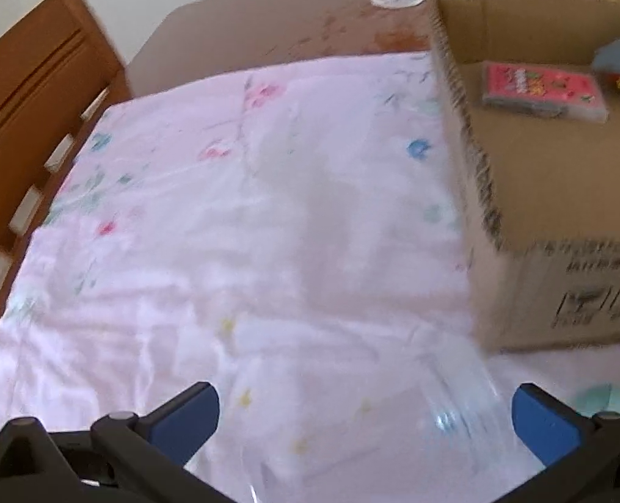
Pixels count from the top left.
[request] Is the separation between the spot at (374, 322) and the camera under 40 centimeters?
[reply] yes
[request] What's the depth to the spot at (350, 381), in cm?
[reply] 19.5 centimeters
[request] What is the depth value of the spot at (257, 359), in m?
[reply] 0.209 meters
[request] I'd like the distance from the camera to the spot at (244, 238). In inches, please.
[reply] 10.1 inches
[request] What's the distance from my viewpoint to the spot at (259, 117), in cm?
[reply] 33.5 centimeters
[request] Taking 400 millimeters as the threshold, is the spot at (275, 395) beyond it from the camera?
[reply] no
